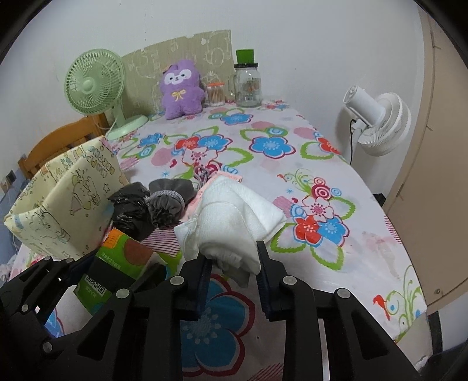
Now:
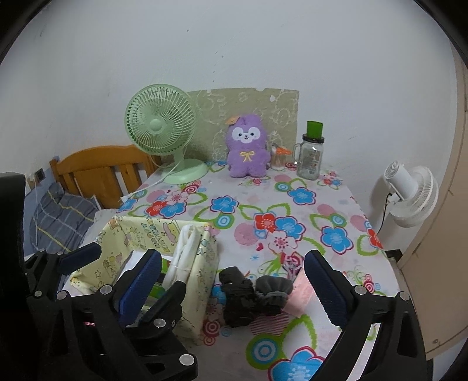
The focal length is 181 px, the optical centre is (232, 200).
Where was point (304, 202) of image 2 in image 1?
[236, 122]
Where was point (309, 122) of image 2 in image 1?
[238, 51]
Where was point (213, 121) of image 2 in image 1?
[149, 75]
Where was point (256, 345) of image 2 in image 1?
hidden
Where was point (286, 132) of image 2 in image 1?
[223, 70]
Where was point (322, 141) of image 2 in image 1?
[255, 65]
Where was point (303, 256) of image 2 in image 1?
[220, 163]
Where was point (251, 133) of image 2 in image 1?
[182, 75]
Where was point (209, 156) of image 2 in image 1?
[151, 109]
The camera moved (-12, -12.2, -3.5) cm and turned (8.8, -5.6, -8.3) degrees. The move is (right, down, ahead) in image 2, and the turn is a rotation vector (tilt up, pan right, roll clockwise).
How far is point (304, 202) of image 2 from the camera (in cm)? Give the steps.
Match in image 1: (236, 122)
Lens distortion: too large to triangulate
Depth ≈ 46.3 cm
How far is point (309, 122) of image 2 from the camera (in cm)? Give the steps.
Match in image 1: (238, 51)
Lens distortion: too large to triangulate
Depth ≈ 48.1 cm
